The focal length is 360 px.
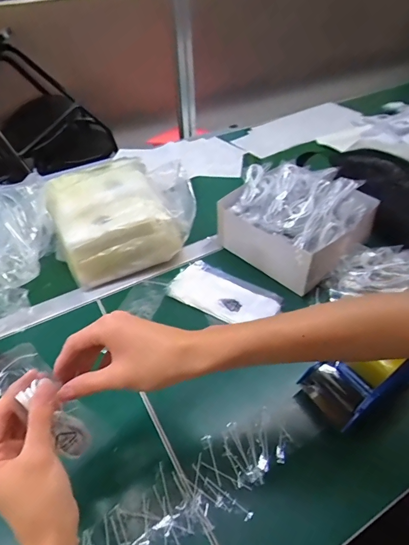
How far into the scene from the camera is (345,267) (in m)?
0.571

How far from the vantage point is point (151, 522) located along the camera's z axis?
370mm

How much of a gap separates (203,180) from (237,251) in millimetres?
347

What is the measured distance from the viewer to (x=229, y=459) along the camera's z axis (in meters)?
0.408

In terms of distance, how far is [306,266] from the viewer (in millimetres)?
555

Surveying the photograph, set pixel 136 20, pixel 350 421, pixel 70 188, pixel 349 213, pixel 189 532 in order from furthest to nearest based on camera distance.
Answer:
pixel 136 20
pixel 70 188
pixel 349 213
pixel 350 421
pixel 189 532

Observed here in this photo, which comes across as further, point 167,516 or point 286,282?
point 286,282

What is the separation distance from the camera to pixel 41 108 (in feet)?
5.406

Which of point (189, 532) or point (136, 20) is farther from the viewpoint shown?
point (136, 20)

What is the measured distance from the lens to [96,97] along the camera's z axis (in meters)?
1.581

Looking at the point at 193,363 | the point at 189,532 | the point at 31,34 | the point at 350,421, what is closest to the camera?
the point at 193,363

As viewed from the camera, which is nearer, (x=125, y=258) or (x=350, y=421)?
(x=350, y=421)

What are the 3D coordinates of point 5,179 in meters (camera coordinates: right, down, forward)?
(-0.758, -0.354, 1.359)

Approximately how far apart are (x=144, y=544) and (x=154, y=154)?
938mm

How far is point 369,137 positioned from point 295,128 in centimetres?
29.6

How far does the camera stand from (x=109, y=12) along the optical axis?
126.1 cm

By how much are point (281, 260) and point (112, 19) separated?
120.8cm

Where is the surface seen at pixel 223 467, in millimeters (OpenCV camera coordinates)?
(21, 222, 404)

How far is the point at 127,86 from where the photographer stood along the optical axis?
1.449 metres

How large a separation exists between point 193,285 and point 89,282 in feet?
0.578

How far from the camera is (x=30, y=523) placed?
0.271 m

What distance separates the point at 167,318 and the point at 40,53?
1.569 metres

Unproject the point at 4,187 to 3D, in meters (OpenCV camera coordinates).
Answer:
(-0.308, -0.131, 0.550)
